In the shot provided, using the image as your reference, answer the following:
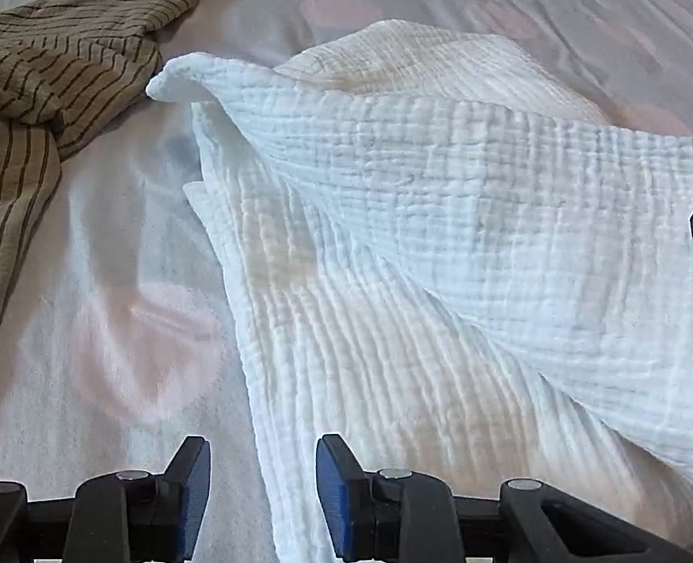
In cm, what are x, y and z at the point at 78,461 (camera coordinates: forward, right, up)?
(19.7, -10.0, -6.8)

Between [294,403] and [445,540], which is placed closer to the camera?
[445,540]

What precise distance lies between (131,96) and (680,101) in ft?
1.386

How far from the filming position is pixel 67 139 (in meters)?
0.305

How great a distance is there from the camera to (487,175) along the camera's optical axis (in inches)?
8.31

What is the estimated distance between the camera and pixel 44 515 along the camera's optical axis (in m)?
0.083

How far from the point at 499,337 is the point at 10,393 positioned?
0.639 feet

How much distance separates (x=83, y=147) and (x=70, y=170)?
0.069 feet

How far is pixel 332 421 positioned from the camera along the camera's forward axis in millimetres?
190

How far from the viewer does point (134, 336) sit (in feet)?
0.771

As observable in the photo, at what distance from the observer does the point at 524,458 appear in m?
0.183

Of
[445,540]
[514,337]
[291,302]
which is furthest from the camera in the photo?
[291,302]

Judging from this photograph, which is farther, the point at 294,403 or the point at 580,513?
the point at 294,403

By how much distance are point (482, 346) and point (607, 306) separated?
48mm

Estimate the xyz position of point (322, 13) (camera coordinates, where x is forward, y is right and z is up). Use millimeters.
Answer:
(447, -15, 221)

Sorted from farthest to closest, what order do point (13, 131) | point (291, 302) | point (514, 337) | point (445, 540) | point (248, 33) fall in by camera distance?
point (248, 33) > point (13, 131) > point (291, 302) > point (514, 337) > point (445, 540)

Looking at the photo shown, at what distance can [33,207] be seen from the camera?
26.7 centimetres

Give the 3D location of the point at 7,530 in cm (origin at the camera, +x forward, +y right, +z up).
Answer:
(7.1, -4.9, -3.7)

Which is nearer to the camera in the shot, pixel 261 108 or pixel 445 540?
pixel 445 540

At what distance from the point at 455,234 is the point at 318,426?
0.084 meters

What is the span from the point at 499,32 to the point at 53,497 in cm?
46.0

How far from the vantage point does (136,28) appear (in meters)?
0.375

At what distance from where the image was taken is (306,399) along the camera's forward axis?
199 millimetres
